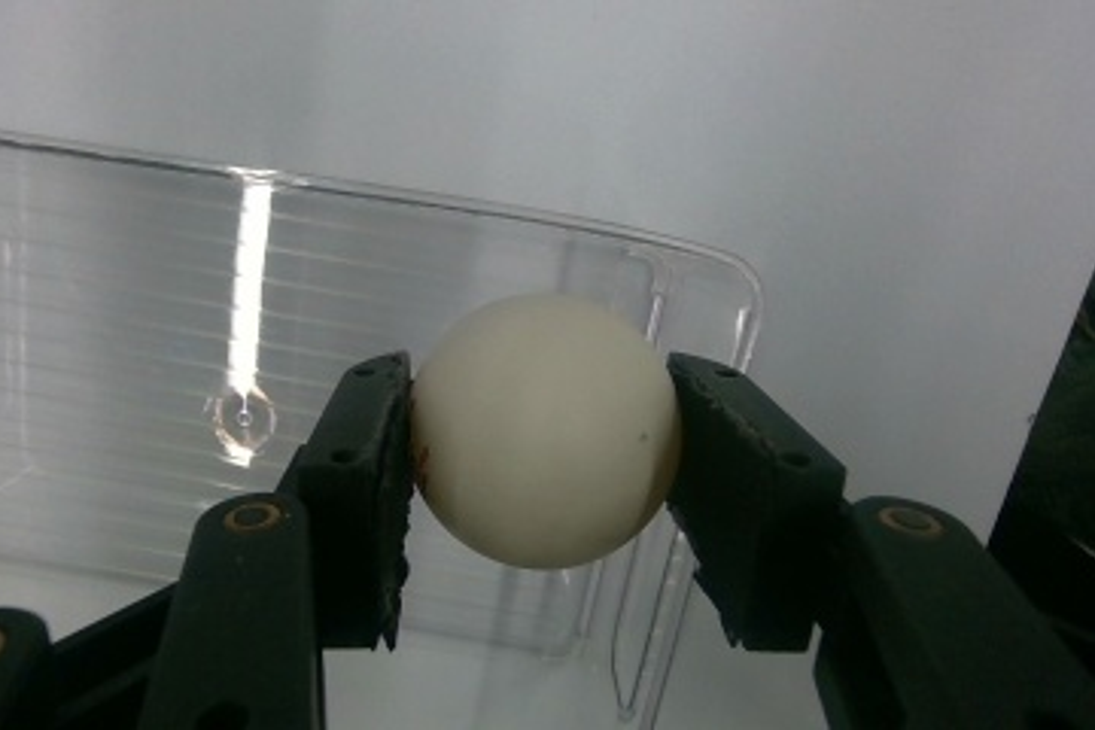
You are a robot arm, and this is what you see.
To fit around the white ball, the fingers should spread 3.4cm.
